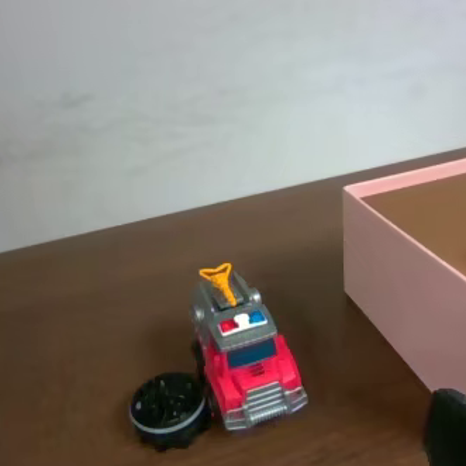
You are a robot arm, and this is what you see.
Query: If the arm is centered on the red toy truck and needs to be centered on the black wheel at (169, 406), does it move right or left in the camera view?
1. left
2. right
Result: 1
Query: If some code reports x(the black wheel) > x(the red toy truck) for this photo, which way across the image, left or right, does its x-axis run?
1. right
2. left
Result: 2
